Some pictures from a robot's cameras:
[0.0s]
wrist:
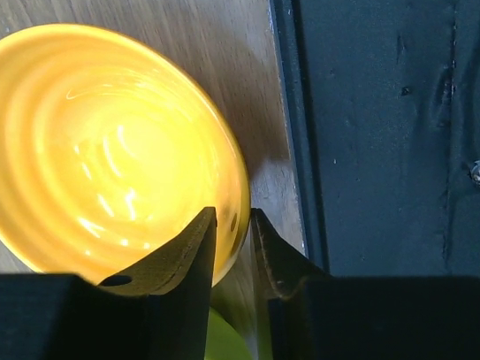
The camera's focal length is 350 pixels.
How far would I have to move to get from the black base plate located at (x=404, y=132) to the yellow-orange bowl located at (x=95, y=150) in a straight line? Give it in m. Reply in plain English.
Straight-line distance, the black base plate located at (x=404, y=132) to the yellow-orange bowl located at (x=95, y=150): 0.145 m.
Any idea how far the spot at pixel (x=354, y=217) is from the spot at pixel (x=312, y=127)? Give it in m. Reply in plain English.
As the crow flies, the spot at pixel (x=354, y=217) to the spot at pixel (x=312, y=127) is 0.053 m.
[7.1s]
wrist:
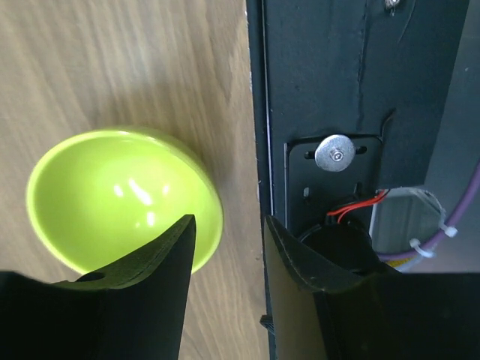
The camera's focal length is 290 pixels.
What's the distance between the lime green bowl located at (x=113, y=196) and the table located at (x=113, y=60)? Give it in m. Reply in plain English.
distance from the lime green bowl located at (x=113, y=196) to the table located at (x=113, y=60) is roughly 0.092 m
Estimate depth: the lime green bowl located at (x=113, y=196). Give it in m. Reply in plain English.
From the viewpoint of this photo, the lime green bowl located at (x=113, y=196) is 0.211 m away.
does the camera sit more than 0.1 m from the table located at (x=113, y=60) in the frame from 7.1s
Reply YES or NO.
YES.
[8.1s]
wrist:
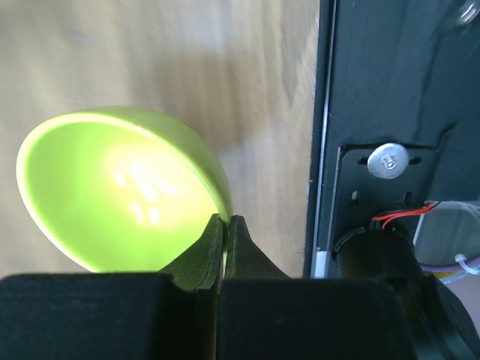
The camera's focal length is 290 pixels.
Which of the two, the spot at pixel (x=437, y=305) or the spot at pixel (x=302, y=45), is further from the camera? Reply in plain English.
Of the spot at pixel (x=437, y=305) and the spot at pixel (x=302, y=45), the one farther from the camera is the spot at pixel (x=302, y=45).
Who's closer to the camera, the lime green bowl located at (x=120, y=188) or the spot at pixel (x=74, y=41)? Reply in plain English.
Of the lime green bowl located at (x=120, y=188) and the spot at pixel (x=74, y=41), the camera is closer to the lime green bowl located at (x=120, y=188).
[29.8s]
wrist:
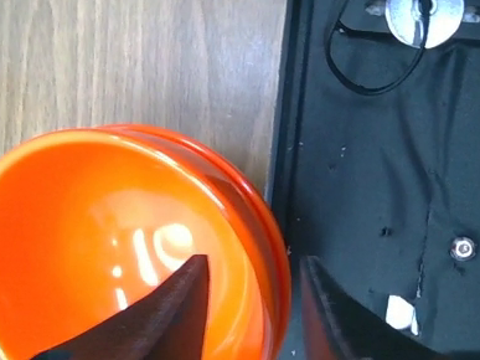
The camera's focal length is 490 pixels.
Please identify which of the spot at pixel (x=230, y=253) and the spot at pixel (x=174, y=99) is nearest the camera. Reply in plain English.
Of the two, the spot at pixel (x=230, y=253) and the spot at pixel (x=174, y=99), the one nearest the camera is the spot at pixel (x=230, y=253).
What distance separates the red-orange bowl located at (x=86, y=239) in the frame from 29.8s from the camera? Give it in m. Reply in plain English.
The red-orange bowl located at (x=86, y=239) in the frame from 29.8s sits 0.198 m from the camera.
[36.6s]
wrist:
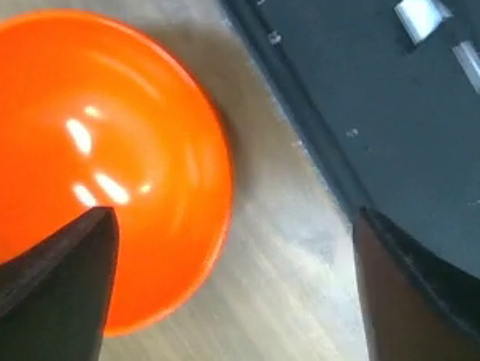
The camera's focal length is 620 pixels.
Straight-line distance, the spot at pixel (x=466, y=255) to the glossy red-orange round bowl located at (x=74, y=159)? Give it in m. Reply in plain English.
The glossy red-orange round bowl located at (x=74, y=159) lies at a distance from the spot at pixel (x=466, y=255) of about 0.160 m.
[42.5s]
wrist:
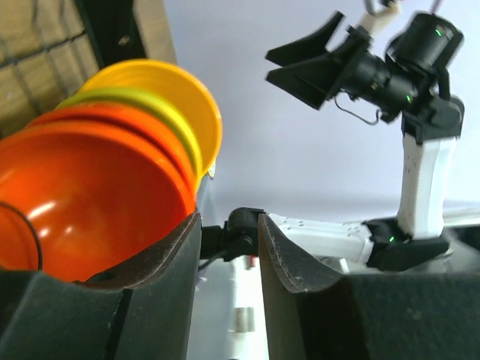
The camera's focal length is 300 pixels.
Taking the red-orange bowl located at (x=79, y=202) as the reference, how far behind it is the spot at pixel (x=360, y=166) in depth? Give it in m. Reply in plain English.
The spot at pixel (x=360, y=166) is farther from the camera than the red-orange bowl located at (x=79, y=202) by 0.622 m.
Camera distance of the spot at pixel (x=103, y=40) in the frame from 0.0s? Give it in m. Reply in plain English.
The range from the camera to the spot at pixel (x=103, y=40) in the frame from 0.0s is 0.117 m.
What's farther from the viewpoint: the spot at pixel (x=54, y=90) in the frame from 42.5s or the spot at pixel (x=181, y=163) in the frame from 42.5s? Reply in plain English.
Looking at the spot at pixel (x=54, y=90) in the frame from 42.5s and the spot at pixel (x=181, y=163) in the frame from 42.5s, the one further back is the spot at pixel (x=54, y=90) in the frame from 42.5s.
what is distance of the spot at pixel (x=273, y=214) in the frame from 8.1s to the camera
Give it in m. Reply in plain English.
Seen from the camera, the spot at pixel (x=273, y=214) in the frame from 8.1s lies at a depth of 0.266 m.
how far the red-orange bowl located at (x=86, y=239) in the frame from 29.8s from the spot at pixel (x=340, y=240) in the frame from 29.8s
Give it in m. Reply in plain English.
The Euclidean distance from the red-orange bowl located at (x=86, y=239) in the frame from 29.8s to the spot at pixel (x=340, y=240) in the frame from 29.8s measures 0.107 m.
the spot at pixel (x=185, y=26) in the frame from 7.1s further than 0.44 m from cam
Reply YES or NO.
NO.
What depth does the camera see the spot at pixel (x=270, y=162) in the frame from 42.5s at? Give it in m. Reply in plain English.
The distance between the camera and the spot at pixel (x=270, y=162) in the frame from 42.5s comes out to 0.809 m.
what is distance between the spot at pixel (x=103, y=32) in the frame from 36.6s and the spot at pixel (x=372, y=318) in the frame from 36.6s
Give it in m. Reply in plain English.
A straight line from the spot at pixel (x=103, y=32) in the frame from 36.6s to the spot at pixel (x=372, y=318) in the frame from 36.6s would be 0.130 m long.
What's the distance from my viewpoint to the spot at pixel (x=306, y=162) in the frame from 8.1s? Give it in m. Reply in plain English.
The distance between the camera and the spot at pixel (x=306, y=162) in the frame from 8.1s comes out to 0.237 m.
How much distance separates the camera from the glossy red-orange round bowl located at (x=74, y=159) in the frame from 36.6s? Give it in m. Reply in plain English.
The z-distance from the camera to the glossy red-orange round bowl located at (x=74, y=159) in the frame from 36.6s is 0.248 m.
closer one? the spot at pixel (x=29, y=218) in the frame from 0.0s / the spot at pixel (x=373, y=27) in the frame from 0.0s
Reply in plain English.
Of the spot at pixel (x=29, y=218) in the frame from 0.0s and the spot at pixel (x=373, y=27) in the frame from 0.0s, nearest the camera position is the spot at pixel (x=373, y=27) in the frame from 0.0s.
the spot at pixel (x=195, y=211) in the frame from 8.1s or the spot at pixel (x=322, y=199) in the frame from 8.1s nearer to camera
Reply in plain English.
Depth-wise, of the spot at pixel (x=195, y=211) in the frame from 8.1s and the spot at pixel (x=322, y=199) in the frame from 8.1s, the nearer is the spot at pixel (x=195, y=211) in the frame from 8.1s.
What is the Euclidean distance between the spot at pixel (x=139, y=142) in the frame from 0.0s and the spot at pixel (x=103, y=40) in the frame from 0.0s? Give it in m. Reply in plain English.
The distance separating the spot at pixel (x=139, y=142) in the frame from 0.0s and the spot at pixel (x=103, y=40) in the frame from 0.0s is roughly 0.057 m.
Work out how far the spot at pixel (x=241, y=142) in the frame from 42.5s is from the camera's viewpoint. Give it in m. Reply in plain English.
The distance between the camera and the spot at pixel (x=241, y=142) in the frame from 42.5s comes out to 0.779 m.
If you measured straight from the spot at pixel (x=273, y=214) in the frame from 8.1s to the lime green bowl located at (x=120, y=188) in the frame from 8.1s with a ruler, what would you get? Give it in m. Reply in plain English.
The distance from the spot at pixel (x=273, y=214) in the frame from 8.1s to the lime green bowl located at (x=120, y=188) in the frame from 8.1s is 0.137 m.
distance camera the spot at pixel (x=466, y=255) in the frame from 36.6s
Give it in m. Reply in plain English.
The spot at pixel (x=466, y=255) in the frame from 36.6s appears at a camera distance of 0.247 m.
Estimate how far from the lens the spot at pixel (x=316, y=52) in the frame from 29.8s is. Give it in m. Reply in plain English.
The depth of the spot at pixel (x=316, y=52) in the frame from 29.8s is 0.207 m.
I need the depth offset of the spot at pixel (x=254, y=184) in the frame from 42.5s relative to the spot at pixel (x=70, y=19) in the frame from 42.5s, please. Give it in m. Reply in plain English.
The extra depth of the spot at pixel (x=254, y=184) in the frame from 42.5s over the spot at pixel (x=70, y=19) in the frame from 42.5s is 0.580 m.
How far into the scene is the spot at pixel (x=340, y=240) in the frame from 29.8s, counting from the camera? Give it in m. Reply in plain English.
Along the camera's viewing axis, the spot at pixel (x=340, y=240) in the frame from 29.8s is 0.211 m out.
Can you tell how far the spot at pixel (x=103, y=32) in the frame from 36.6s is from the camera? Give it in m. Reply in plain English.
The camera is separated from the spot at pixel (x=103, y=32) in the frame from 36.6s by 0.205 m.
